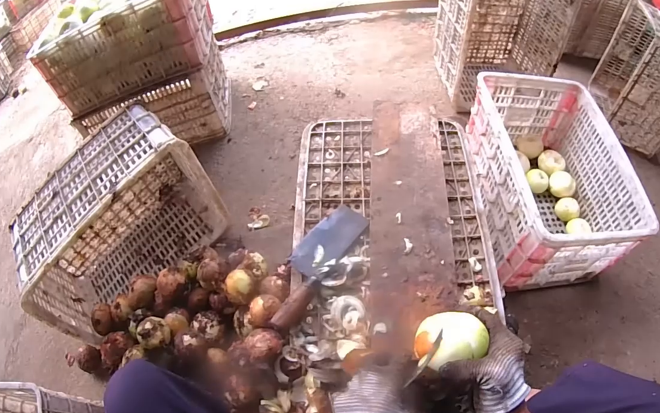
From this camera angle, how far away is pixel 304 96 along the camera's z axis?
125.4cm

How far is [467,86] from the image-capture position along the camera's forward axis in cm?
127.8

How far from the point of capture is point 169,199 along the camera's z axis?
1.055 meters

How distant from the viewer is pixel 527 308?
817mm

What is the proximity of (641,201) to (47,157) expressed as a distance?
218.1cm

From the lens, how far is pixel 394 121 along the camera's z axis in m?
0.737

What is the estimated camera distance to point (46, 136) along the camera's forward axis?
1423 mm

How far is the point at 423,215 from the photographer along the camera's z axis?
0.624m

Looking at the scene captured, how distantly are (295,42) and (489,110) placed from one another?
3.109ft

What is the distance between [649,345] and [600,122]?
2.188 ft

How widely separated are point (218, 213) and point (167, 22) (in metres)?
0.548

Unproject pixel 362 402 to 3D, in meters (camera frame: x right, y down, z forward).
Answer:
(0.028, 0.193, 0.327)

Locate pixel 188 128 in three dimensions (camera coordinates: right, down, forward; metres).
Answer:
(-0.474, -0.265, 1.147)

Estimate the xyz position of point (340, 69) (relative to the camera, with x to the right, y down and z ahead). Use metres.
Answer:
(0.029, -0.524, 1.342)

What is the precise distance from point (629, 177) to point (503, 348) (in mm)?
677

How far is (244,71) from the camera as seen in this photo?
54.64 inches

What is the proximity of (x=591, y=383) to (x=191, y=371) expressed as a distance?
812 mm

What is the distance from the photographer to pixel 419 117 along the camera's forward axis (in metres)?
0.765
